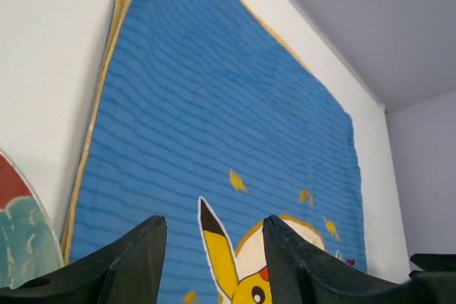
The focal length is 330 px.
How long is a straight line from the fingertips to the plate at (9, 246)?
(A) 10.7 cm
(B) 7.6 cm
(A) 10.7 cm
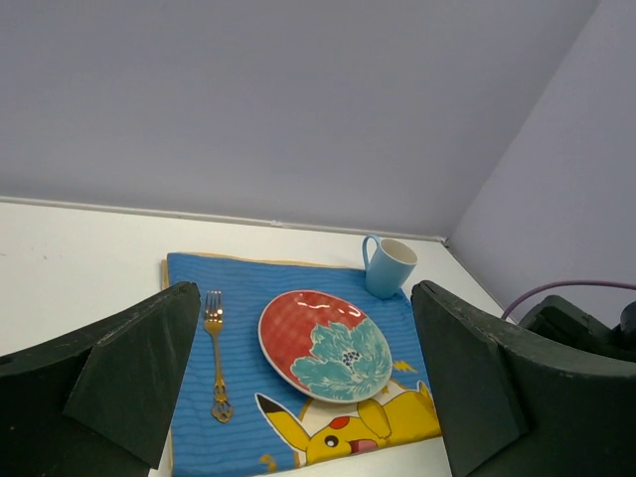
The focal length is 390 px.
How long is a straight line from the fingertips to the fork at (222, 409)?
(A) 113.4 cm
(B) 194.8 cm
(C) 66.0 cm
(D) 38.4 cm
(D) 38.4 cm
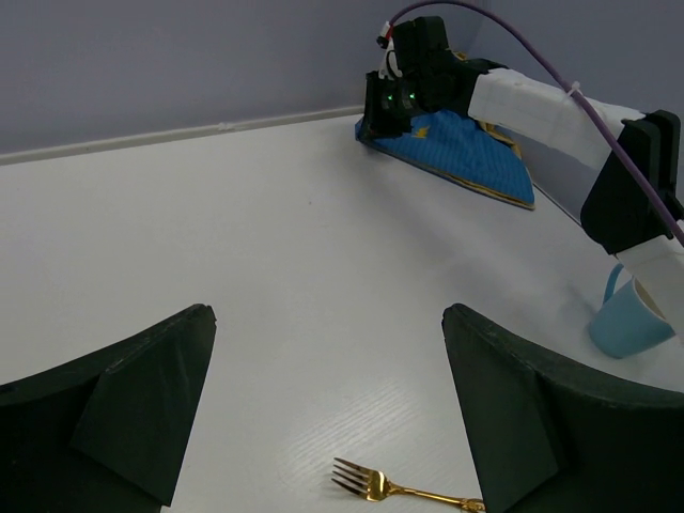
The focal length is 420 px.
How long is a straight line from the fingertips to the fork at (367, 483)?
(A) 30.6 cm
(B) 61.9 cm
(A) 30.6 cm
